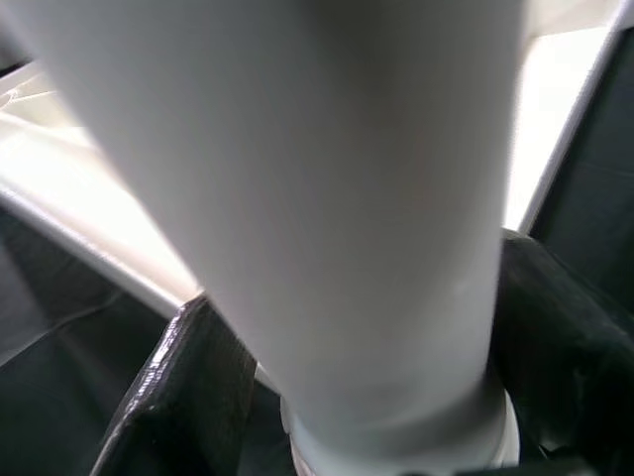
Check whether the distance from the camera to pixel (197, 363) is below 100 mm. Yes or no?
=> Yes.
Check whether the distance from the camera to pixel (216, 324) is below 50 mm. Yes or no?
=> No.
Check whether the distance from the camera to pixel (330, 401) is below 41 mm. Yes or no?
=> No.
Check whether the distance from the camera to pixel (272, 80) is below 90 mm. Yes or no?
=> Yes.
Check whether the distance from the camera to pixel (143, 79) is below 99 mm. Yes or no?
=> Yes.
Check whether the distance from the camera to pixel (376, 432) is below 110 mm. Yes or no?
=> Yes.
